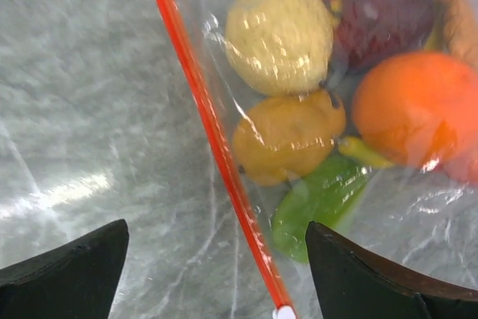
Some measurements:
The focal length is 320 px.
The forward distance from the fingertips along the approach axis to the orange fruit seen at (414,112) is 8.4 centimetres.
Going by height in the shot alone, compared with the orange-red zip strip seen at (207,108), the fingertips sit lower.
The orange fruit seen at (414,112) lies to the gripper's right.
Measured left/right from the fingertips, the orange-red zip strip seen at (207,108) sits 0.9 centimetres to the left.
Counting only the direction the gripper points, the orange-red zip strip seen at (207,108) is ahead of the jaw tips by 9.9 centimetres.
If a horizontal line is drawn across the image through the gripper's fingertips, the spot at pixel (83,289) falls below it.
